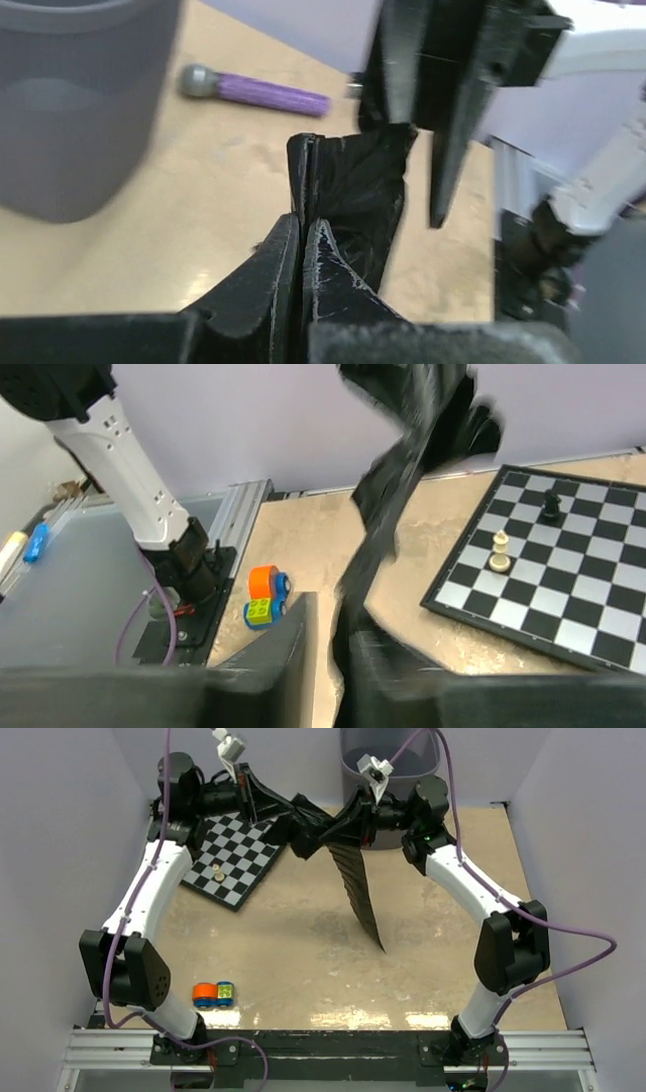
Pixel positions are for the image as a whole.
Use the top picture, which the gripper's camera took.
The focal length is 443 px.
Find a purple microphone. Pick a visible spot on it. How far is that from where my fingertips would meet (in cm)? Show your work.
Where the fingertips would meet: at (303, 226), depth ≈ 14.8 cm
Purple microphone: at (259, 89), depth ≈ 69.3 cm
Ahead = object depth - fingertip depth = 69.3 - 14.8 = 54.5 cm
Right of the fingertips ≈ -10.0 cm
Down from the fingertips ≈ -12.5 cm
Distance = sqrt(ahead^2 + right^2 + down^2) = sqrt(54.5^2 + (-10.0)^2 + (-12.5)^2) = 56.8 cm
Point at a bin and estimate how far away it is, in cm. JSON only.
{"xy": [48, 104], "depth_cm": 34.6}
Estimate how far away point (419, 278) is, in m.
0.622
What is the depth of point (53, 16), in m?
0.276
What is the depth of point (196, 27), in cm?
79.4
